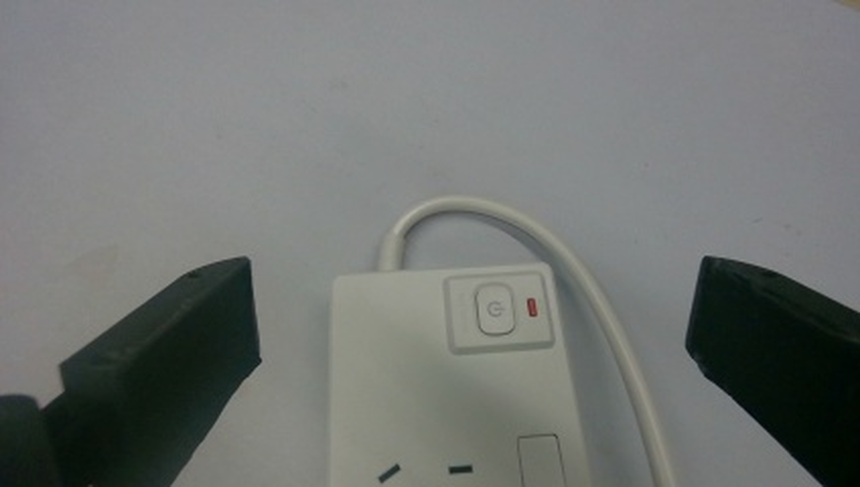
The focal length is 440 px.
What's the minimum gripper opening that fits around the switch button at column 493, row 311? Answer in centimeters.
1.3 centimeters
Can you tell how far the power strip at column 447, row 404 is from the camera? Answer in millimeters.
149 millimeters
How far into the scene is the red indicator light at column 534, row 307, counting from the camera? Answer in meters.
0.161 meters
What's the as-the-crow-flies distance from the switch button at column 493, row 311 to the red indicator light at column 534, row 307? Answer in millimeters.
15 millimeters
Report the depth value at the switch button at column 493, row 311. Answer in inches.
6.3 inches
